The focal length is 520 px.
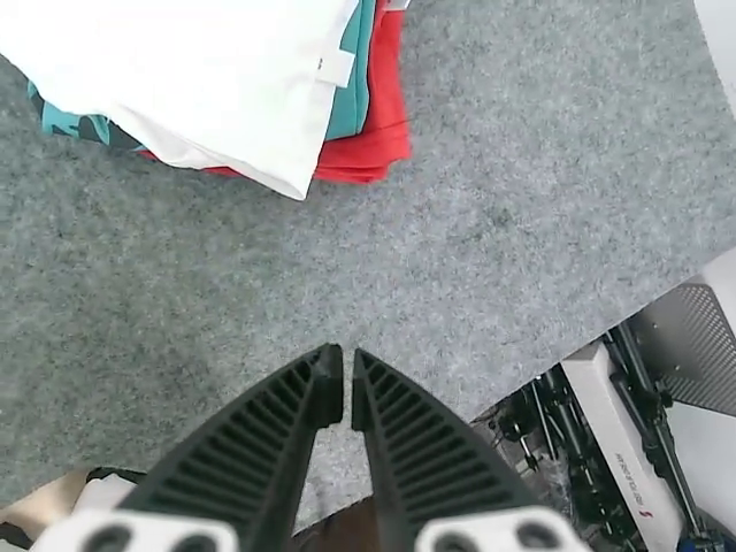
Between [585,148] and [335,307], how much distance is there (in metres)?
0.191

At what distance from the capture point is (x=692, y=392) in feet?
3.121

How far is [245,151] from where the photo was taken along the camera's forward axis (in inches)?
8.15

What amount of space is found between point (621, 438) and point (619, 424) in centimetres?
3.4

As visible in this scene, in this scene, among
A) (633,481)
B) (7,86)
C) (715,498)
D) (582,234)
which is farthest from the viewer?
(633,481)

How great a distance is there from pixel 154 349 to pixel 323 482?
0.118m

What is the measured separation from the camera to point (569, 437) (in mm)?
1182

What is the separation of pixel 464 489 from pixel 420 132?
244 millimetres

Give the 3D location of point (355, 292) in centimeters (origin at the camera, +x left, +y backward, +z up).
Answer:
(1.3, -29.3, -0.9)

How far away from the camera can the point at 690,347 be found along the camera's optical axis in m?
0.921

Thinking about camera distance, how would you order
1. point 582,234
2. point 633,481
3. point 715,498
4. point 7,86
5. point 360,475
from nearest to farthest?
1. point 7,86
2. point 360,475
3. point 582,234
4. point 715,498
5. point 633,481

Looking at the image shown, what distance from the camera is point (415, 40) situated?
0.968ft

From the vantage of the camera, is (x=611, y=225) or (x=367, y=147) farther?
(x=611, y=225)

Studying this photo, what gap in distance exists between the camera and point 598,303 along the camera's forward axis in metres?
0.342

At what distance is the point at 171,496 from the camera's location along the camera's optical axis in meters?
0.081

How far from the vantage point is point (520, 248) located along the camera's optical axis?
1.061ft

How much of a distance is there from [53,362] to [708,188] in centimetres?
41.7

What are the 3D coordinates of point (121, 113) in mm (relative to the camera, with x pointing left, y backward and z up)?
(104, -211, 66)

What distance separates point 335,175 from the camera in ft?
0.866

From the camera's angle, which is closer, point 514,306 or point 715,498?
point 514,306

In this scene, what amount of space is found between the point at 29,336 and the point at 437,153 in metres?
0.231

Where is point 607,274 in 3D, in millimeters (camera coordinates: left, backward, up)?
(-151, -343, 2)

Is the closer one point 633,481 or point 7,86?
point 7,86
